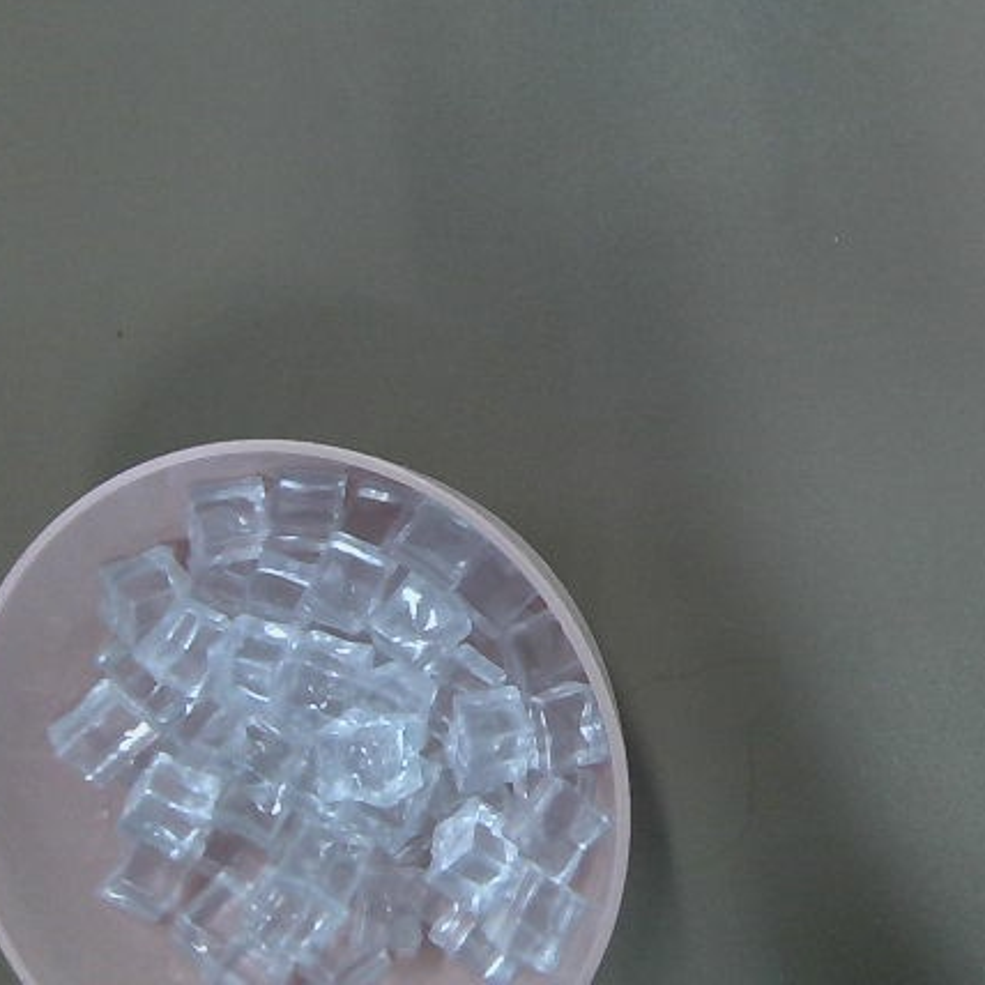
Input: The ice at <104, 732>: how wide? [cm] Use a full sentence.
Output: The width across the ice at <104, 732> works out to 2.5 centimeters.
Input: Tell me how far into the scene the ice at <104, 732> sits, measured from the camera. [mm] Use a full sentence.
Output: Looking through the camera, the ice at <104, 732> is about 340 millimeters away.
